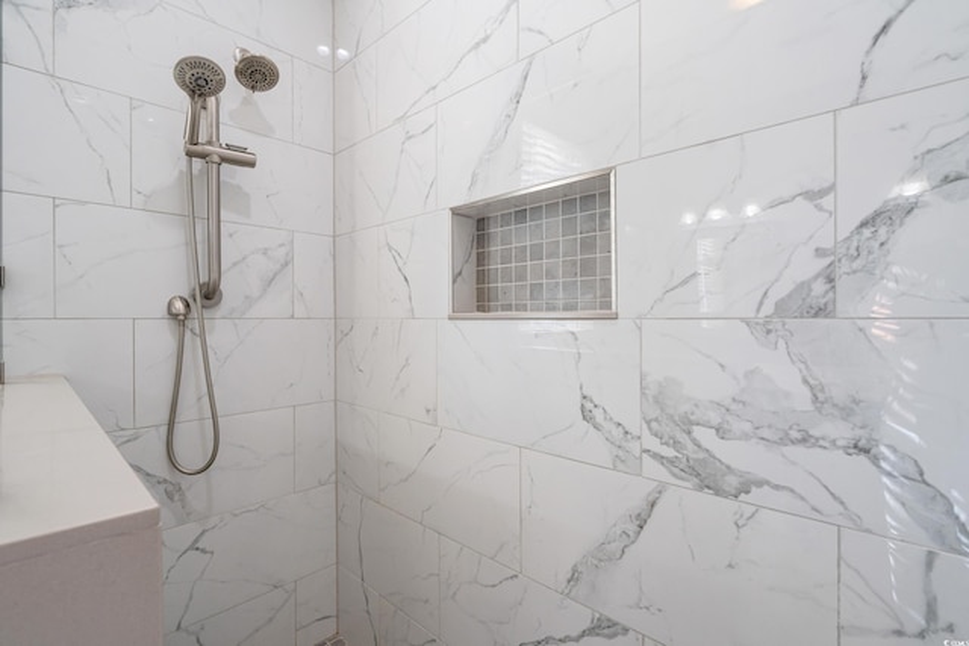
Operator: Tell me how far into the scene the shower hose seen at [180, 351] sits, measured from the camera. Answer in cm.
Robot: 142.8cm
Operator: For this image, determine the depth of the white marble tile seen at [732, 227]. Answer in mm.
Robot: 918mm
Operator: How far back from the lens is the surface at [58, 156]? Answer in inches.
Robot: 50.9in
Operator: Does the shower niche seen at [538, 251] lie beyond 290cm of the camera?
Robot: no
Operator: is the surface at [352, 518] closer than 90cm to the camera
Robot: no
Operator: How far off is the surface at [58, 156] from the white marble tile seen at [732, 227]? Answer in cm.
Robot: 150.4cm
